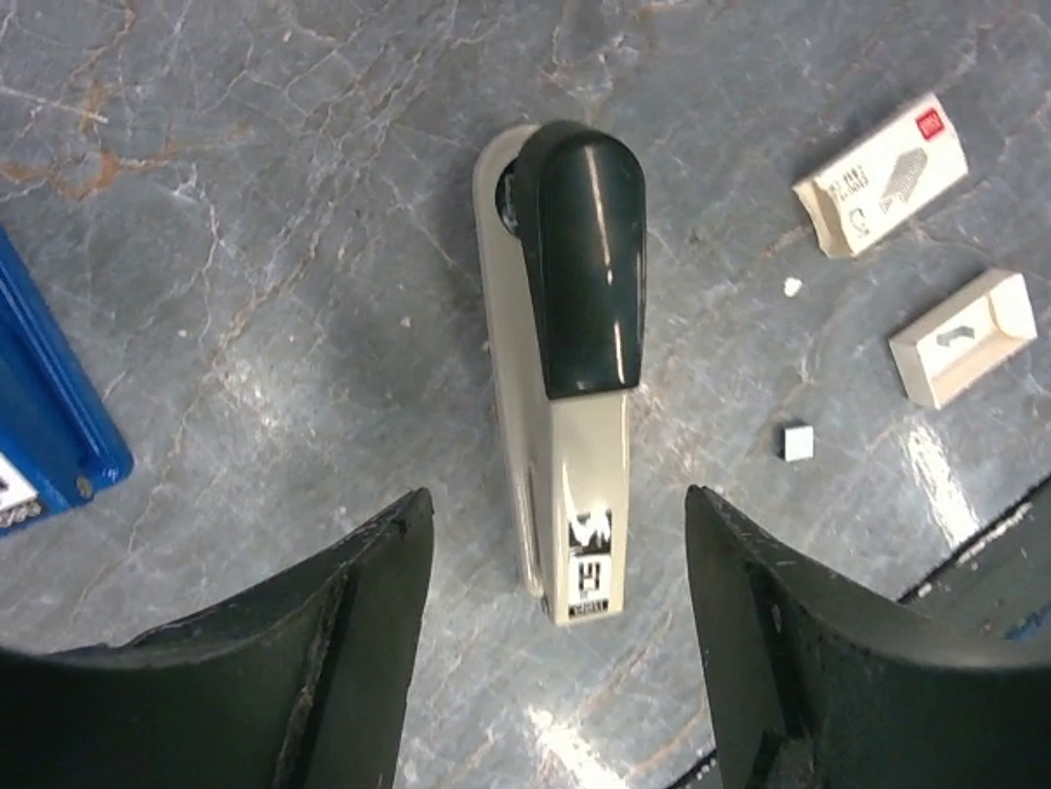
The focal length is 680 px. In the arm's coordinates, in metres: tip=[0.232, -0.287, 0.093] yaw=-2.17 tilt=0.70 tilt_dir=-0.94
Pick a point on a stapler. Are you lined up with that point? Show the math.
Stapler: at (558, 183)
Going straight down, the gripper lands at: (493, 430)
Gap right in the image ≈ 0.005 m
Gap up in the image ≈ 0.070 m
Image right, in the arm's axes = (cos(yaw), sin(yaw)) = (cos(-2.17), sin(-2.17)) = (-0.564, -0.826)
Image up, in the arm's axes = (-sin(yaw), cos(yaw)) = (0.826, -0.564)
Move = gap right · image right + gap up · image up = 0.005 · (-0.564, -0.826) + 0.070 · (0.826, -0.564) = (0.055, -0.044) m
Goal = tip + move = (0.232, -0.287) + (0.055, -0.044) = (0.287, -0.331) m
Length of the move = √(0.055² + (-0.044)²) = 0.070 m
Lined up (within 0.02 m)? 0.070 ≥ 0.02, so no
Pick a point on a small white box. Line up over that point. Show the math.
Small white box: at (897, 169)
Going straight down, the gripper lands at: (493, 430)
Gap right in the image ≈ 0.136 m
Gap up in the image ≈ 0.084 m
Image right, in the arm's axes = (cos(yaw), sin(yaw)) = (cos(-2.17), sin(-2.17)) = (-0.564, -0.826)
Image up, in the arm's axes = (-sin(yaw), cos(yaw)) = (0.826, -0.564)
Move = gap right · image right + gap up · image up = 0.136 · (-0.564, -0.826) + 0.084 · (0.826, -0.564) = (-0.007, -0.160) m
Goal = tip + move = (0.232, -0.287) + (-0.007, -0.160) = (0.225, -0.447) m
Length of the move = √((-0.007)² + (-0.160)²) = 0.160 m
Already lined up (within 0.02 m)? 0.160 ≥ 0.02, so no
